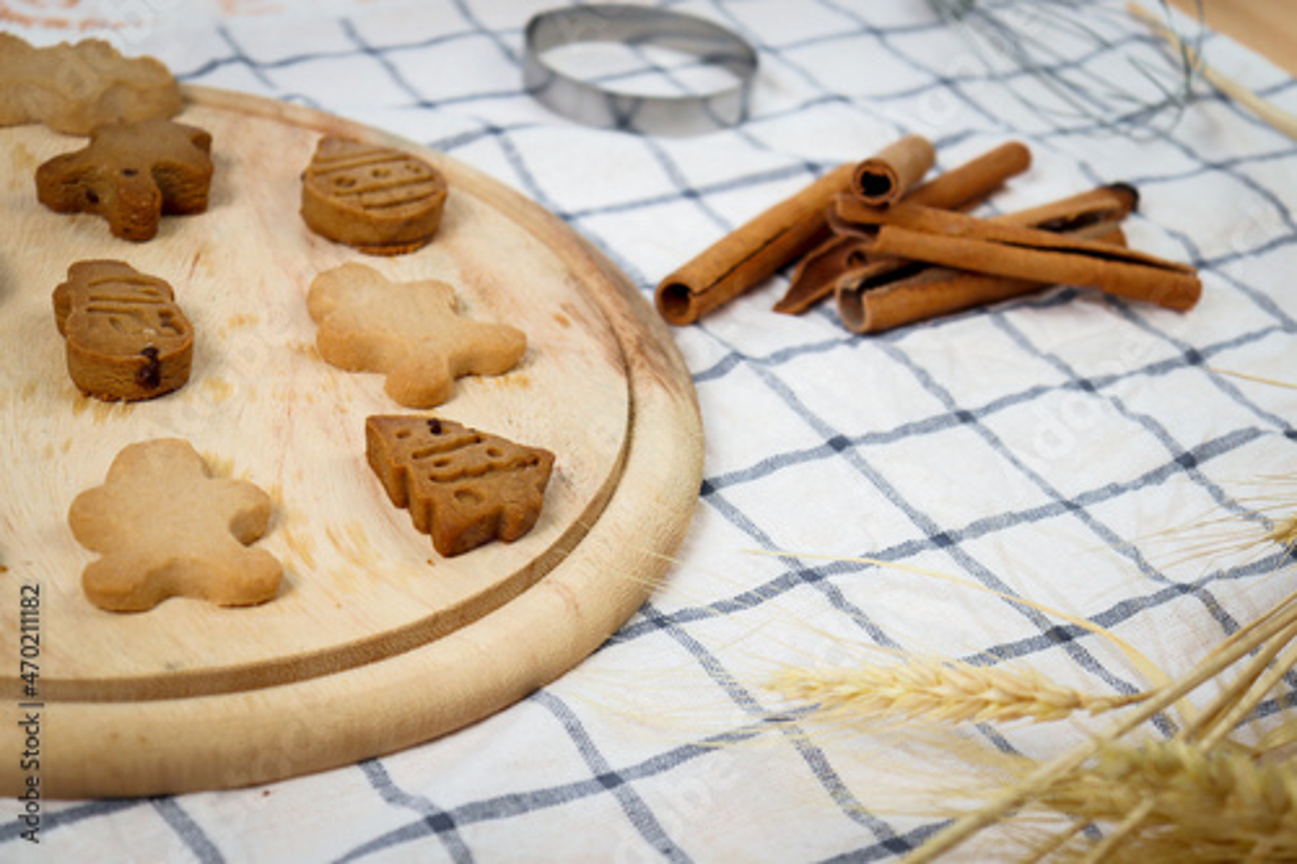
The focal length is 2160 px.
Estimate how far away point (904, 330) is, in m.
0.577
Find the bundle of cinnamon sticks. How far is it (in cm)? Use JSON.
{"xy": [927, 245], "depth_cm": 56.2}
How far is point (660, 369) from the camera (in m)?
0.523
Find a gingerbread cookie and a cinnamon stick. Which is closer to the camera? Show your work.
Gingerbread cookie: pixel (405, 333), depth ≈ 49.7 cm
Cinnamon stick: pixel (1031, 255), depth ≈ 57.0 cm
Compare the depths: 49.7 < 57.0
Closer: gingerbread cookie
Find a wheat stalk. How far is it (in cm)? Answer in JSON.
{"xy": [940, 694], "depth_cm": 41.3}
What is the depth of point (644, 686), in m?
0.461
